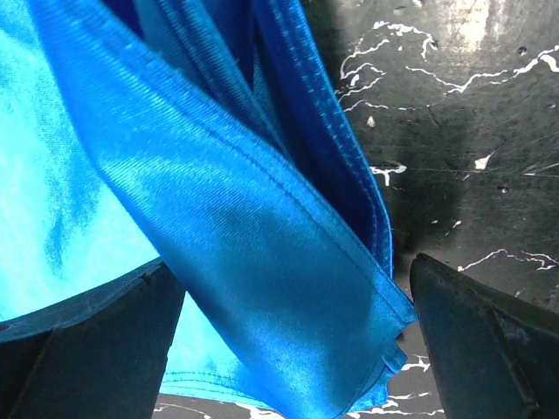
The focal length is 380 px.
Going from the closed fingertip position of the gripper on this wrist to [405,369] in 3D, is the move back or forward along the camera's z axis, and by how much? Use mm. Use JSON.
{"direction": "forward", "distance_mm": 32}

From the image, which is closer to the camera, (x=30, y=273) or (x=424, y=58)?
(x=424, y=58)

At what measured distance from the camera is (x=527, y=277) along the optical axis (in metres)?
0.15

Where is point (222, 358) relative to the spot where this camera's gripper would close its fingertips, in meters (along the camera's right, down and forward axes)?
(-0.035, 0.055, 0.040)

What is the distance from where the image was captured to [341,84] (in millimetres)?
130

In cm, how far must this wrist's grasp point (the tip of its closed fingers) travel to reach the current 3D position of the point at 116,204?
8.1

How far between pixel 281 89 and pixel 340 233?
0.05m

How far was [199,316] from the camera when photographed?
18.3cm

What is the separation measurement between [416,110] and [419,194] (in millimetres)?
32

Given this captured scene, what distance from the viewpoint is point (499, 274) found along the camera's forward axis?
14.9 centimetres

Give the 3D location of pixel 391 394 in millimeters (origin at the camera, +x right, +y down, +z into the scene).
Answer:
(58, 96, 190)

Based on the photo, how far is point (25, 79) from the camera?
148 millimetres

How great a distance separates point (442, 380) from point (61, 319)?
106mm

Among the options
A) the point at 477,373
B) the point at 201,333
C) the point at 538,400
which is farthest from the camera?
the point at 201,333

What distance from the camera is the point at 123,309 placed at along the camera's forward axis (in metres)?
0.10

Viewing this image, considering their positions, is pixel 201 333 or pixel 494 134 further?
pixel 201 333

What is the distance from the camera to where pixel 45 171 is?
163 millimetres

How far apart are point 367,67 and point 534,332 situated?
0.09m

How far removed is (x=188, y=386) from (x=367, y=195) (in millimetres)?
143

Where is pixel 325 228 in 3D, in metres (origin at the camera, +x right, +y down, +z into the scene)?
(0.013, 0.005, 0.105)

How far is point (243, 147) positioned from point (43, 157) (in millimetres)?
112

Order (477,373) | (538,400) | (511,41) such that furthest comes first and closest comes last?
(511,41)
(477,373)
(538,400)

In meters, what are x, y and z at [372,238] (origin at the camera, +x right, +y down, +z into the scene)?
(0.035, 0.011, 0.138)

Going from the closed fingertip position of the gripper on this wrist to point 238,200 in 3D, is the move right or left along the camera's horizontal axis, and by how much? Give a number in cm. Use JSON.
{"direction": "left", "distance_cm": 1.8}

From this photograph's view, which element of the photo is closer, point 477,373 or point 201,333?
point 477,373

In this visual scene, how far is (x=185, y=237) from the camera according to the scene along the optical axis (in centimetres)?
10.5

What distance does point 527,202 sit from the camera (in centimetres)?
13.4
